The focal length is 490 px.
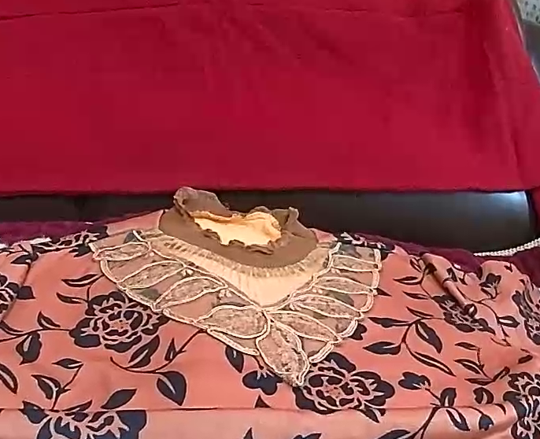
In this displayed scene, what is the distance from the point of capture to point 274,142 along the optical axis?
56.7cm

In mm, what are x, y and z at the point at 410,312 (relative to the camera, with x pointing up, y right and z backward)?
(-76, 127, -413)

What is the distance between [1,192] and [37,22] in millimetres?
223

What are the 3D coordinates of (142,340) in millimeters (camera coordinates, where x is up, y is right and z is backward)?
(-84, -89, -319)

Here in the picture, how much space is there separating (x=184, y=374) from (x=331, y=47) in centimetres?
45.6

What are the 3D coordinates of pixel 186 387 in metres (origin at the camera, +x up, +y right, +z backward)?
(-0.104, -0.050, -0.282)

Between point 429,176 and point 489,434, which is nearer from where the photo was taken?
point 489,434

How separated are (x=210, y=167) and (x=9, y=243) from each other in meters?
0.239

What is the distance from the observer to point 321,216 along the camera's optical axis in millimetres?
575

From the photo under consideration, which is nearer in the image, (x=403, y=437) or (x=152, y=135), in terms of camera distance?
(x=403, y=437)

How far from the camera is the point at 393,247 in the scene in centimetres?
51.9

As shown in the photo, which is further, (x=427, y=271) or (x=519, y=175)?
(x=519, y=175)

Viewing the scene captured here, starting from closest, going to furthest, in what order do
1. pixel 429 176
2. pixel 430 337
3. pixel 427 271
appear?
pixel 430 337
pixel 427 271
pixel 429 176

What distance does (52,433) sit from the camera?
0.798ft

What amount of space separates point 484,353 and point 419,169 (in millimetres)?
281

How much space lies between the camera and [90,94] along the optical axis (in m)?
0.528

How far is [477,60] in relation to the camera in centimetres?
60.7

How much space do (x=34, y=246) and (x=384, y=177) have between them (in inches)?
16.15

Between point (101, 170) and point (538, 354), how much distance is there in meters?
0.498

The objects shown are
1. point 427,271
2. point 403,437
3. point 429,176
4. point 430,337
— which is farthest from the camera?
point 429,176

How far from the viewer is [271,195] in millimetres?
564

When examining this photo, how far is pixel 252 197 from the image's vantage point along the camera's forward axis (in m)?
0.560

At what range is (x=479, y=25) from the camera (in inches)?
23.71
